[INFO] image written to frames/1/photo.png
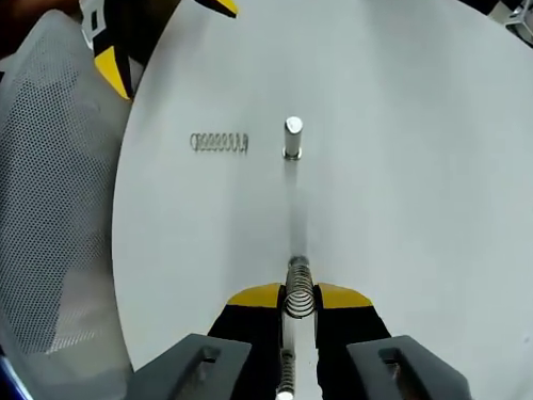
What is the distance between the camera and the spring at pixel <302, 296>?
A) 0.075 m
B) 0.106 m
B)
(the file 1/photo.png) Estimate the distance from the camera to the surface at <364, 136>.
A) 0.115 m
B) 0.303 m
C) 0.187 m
C)
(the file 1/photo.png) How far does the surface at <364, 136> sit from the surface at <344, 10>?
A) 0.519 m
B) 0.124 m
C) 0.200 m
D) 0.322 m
C)
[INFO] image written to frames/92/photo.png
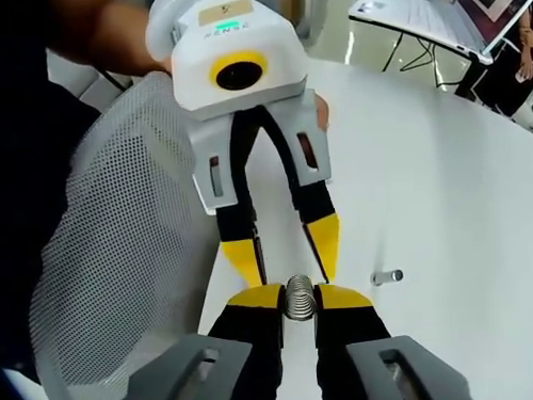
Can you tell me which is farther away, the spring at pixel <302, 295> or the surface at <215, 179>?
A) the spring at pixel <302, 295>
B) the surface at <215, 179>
B)
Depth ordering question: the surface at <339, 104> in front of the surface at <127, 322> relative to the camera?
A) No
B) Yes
A)
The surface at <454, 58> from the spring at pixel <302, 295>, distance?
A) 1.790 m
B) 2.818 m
B)
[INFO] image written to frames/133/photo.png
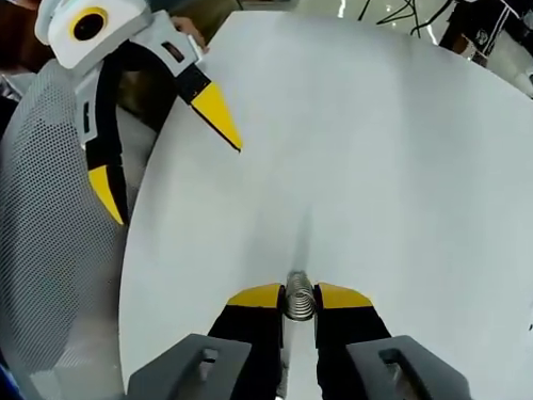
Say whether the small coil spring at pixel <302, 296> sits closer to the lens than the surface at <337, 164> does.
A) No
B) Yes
B)
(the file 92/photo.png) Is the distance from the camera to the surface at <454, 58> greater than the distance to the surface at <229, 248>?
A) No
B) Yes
B)
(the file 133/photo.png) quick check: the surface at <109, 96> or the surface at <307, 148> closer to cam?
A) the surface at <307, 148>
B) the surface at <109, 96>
B)
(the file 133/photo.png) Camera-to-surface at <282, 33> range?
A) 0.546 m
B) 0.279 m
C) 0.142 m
B)
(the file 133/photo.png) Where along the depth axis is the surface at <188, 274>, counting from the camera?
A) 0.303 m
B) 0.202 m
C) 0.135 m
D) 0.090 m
B)
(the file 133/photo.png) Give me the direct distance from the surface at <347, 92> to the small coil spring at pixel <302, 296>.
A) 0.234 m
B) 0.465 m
A)
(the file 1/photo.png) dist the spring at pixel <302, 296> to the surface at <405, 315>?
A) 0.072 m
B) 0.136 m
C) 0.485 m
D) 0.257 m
B)
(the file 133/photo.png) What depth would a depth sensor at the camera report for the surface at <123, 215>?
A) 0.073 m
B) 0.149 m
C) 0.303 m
B)
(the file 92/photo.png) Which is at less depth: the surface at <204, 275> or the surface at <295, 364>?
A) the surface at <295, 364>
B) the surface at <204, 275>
A)
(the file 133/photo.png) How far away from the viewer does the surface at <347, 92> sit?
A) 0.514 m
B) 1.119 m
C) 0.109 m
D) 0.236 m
D)
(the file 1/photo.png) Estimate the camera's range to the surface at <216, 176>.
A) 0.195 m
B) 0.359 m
A)
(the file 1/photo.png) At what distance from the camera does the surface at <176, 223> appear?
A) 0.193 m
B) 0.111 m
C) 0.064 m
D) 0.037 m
A)
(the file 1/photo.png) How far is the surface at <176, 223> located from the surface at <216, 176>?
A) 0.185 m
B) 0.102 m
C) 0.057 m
C)
